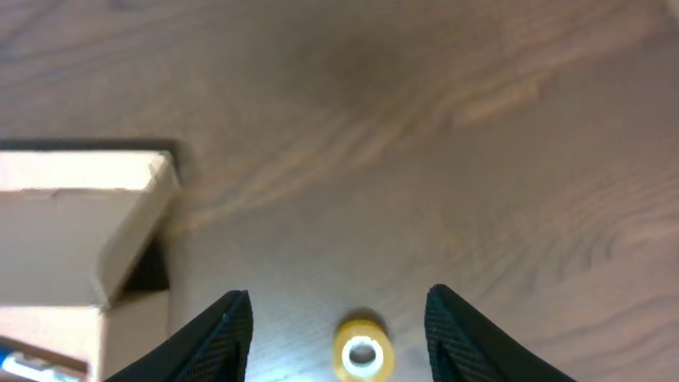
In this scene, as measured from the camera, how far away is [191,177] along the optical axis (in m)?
0.340

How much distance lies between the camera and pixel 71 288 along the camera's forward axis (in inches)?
9.36

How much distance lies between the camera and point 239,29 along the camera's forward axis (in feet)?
1.173

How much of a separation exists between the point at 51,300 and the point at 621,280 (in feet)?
1.566

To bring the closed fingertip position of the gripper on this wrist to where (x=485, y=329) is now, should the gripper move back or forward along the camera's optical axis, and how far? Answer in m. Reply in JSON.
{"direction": "back", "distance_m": 0.028}

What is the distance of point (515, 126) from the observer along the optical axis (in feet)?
1.139

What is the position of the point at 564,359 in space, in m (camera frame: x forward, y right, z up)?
(0.320, 0.215, -0.159)

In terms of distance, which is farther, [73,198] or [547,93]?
[547,93]

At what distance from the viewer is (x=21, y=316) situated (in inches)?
12.66

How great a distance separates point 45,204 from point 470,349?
0.387 meters

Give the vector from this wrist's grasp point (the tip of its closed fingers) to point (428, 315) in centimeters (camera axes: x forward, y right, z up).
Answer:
(0.1, 2.6, 0.0)

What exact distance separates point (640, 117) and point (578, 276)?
177mm

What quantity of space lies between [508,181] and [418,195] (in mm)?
92

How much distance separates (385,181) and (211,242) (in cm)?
17.9

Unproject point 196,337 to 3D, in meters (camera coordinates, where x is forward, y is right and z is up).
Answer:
(0.065, -0.027, -0.028)

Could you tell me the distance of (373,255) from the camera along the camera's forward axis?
1.087 ft

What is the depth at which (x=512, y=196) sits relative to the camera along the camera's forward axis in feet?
1.112

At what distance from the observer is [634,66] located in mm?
355

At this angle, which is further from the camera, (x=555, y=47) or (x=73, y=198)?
(x=555, y=47)

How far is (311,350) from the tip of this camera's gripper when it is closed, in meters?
0.254

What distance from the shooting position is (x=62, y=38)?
0.354m

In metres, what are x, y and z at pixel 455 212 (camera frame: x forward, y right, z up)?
(0.337, 0.117, -0.023)

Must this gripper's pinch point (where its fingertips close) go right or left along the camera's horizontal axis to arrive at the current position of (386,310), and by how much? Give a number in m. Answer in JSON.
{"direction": "right", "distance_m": 0.048}

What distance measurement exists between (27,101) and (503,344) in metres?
0.463
